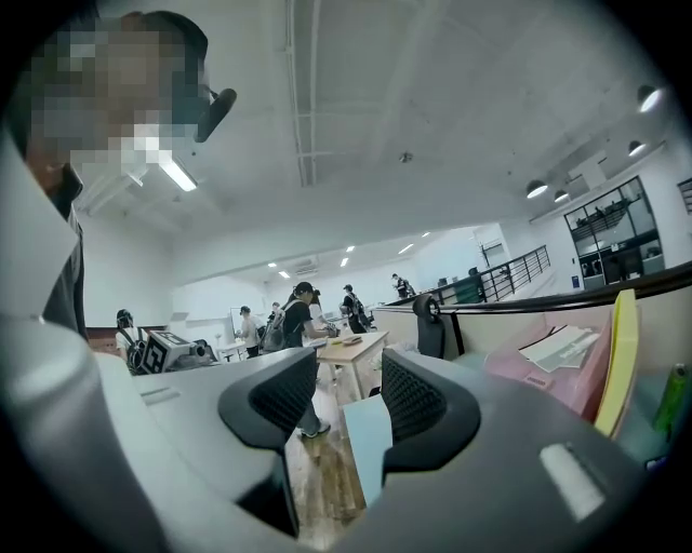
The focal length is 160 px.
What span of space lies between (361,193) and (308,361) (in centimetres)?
318.0

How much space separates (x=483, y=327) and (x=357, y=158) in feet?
9.898

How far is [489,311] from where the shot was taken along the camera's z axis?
2.218ft

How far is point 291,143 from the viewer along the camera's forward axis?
6.131 ft

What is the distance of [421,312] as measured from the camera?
1010 millimetres

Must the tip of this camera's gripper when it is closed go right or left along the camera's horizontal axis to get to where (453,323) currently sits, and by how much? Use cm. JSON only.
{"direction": "right", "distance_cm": 68.9}

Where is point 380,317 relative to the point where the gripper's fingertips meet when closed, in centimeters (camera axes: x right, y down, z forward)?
(48.4, 64.3, 222.9)

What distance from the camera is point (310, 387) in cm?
8.4

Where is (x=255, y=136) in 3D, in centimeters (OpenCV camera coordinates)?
(-122.8, -178.4, 163.8)

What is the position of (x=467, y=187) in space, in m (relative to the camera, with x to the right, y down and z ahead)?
(2.897, -2.005, 3.174)

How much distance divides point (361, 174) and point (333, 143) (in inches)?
36.85

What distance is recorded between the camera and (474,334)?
77.3 cm

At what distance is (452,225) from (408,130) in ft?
6.953

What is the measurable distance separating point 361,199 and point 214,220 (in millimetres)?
2790

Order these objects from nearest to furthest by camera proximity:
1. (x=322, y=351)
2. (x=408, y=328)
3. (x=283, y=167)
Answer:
(x=408, y=328) → (x=322, y=351) → (x=283, y=167)

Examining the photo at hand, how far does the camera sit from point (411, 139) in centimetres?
225.0

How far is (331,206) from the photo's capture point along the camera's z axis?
2801 millimetres

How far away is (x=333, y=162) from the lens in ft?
8.399

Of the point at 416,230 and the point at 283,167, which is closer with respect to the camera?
the point at 283,167

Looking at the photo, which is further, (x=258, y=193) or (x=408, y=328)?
(x=258, y=193)

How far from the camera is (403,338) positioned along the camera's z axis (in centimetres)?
161.5

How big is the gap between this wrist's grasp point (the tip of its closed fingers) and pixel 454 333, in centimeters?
112.4

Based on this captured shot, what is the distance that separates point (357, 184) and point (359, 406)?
126.73 inches

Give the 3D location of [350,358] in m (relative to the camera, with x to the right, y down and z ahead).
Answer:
(0.027, 0.788, 1.353)

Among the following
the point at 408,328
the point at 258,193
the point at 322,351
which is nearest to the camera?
the point at 408,328

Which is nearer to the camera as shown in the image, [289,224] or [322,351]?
[322,351]

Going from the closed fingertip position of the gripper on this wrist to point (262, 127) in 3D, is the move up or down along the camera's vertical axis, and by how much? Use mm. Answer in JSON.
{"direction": "up", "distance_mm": 1883}
